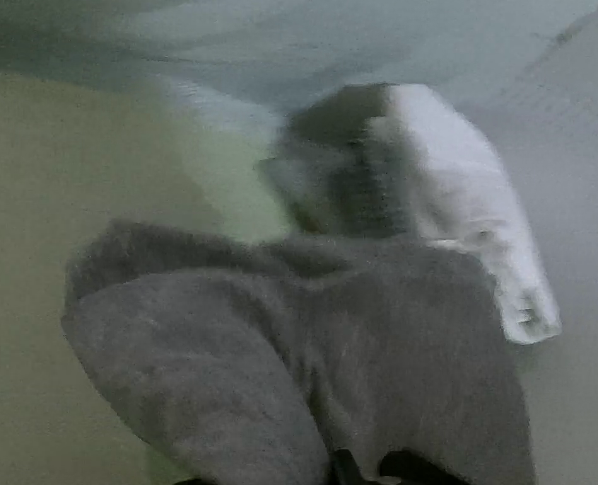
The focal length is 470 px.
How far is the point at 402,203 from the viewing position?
1.631 feet

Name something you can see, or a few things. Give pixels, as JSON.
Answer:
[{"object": "folded grey garment", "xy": [289, 346]}]

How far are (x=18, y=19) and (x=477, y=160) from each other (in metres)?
0.588

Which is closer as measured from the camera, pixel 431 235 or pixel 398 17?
pixel 431 235

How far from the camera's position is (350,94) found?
72.9 cm

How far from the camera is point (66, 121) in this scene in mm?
451

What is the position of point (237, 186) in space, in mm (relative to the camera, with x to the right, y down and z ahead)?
(-75, -71, 573)

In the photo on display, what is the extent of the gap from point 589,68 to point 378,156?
41.8cm

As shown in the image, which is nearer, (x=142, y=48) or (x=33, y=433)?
(x=33, y=433)

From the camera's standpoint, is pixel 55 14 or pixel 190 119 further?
pixel 190 119

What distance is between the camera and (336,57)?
0.667 m

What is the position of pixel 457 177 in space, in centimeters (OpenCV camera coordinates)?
(17.0, -7.5, 48.9)

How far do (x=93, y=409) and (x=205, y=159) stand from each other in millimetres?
376

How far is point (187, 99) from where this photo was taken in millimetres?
641

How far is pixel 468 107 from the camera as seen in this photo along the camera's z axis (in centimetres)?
77.2

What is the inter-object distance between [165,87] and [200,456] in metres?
0.614

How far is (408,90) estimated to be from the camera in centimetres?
61.0

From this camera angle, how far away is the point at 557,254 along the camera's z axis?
596mm
